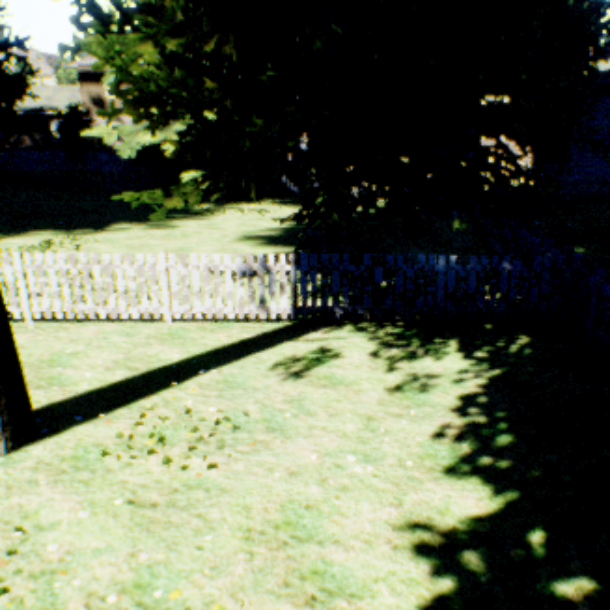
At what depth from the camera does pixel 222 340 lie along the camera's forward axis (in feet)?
34.1

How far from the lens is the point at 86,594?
16.3ft

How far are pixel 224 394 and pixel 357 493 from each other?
291 centimetres

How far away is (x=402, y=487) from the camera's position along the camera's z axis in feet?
20.2

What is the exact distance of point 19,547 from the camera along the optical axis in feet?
18.2

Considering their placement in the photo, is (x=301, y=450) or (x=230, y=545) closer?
(x=230, y=545)

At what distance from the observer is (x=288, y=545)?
5.37 metres

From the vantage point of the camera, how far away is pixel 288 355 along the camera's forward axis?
969 cm

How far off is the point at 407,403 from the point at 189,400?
2.96 meters

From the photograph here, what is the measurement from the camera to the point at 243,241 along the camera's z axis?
18.3m

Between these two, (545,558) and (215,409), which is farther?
(215,409)

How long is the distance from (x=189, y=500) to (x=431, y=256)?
250 inches

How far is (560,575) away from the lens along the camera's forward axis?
484cm

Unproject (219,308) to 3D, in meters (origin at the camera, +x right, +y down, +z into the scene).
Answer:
(-1.52, 0.10, 11.14)

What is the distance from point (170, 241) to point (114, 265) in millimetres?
7456

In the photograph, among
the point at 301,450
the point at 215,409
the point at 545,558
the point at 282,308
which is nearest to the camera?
the point at 545,558

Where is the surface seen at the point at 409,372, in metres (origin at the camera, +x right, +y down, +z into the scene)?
(1.62, 1.05, 8.93)

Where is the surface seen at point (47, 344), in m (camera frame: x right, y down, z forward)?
(-4.23, 0.69, 10.42)

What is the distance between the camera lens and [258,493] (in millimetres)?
6160

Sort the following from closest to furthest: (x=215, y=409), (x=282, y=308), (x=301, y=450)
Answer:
(x=301, y=450) → (x=215, y=409) → (x=282, y=308)

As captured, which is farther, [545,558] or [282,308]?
[282,308]

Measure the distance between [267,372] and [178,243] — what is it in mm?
9961

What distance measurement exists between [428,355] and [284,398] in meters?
2.67
